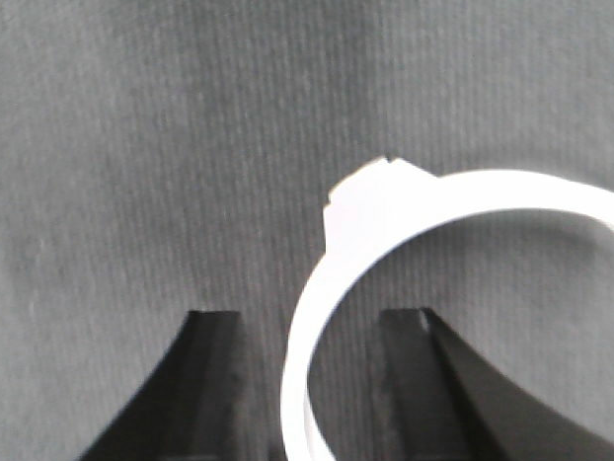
Question: How far is the surface at 72,320 from me, looking through this camera in millimetres?
Answer: 151 millimeters

Question: For the log: distance between the surface at 154,340 and the surface at 183,278 in millimetres?
Answer: 22 millimeters

Question: Now determine: the surface at 389,368 or the surface at 592,424, which is farther from the camera?
Answer: the surface at 592,424

Question: The surface at 204,127 is how far from the camera in millimetres?
Answer: 134 millimeters

